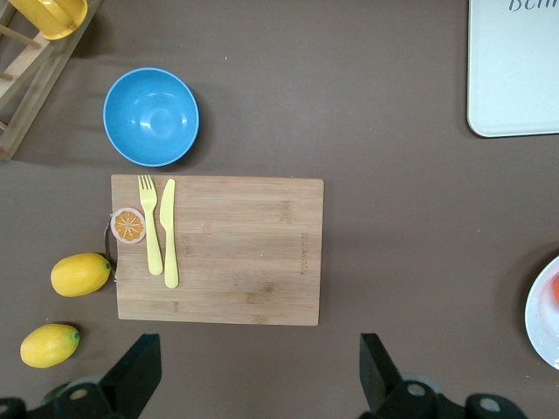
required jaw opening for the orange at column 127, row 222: 0.05m
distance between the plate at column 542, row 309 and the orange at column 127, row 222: 0.68m
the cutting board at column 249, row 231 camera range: 0.53m
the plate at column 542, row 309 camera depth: 0.54m
